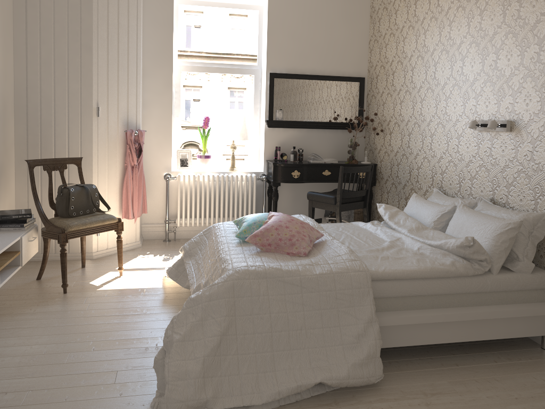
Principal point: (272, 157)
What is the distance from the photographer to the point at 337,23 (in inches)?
197

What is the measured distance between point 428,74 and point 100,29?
9.11 feet

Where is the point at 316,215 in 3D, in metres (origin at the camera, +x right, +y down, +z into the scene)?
(0.49, 0.64, 5.13)

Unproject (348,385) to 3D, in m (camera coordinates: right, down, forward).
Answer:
(0.34, 1.01, 2.07)

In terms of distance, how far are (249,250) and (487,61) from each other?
2030mm

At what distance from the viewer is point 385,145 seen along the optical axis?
4662 millimetres

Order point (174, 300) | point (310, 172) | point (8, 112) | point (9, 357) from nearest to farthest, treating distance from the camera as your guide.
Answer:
point (9, 357) < point (174, 300) < point (8, 112) < point (310, 172)

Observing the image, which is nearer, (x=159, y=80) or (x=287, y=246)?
(x=287, y=246)

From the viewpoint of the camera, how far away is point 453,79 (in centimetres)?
354

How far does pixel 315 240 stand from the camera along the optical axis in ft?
8.95

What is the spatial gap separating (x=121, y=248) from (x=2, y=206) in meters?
0.97

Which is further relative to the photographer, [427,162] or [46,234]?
[427,162]

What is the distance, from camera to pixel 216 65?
505cm

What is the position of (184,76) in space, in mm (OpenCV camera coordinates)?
(-933, -855, 4975)

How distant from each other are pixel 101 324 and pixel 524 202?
103 inches

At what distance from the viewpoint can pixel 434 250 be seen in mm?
2639

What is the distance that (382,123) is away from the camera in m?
4.73

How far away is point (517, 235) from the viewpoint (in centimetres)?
263

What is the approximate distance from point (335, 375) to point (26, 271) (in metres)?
2.75

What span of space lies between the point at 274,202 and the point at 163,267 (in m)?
1.31

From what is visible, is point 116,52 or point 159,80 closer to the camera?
point 116,52

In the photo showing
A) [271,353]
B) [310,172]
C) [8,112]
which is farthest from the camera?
[310,172]

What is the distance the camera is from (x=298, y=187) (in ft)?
16.6
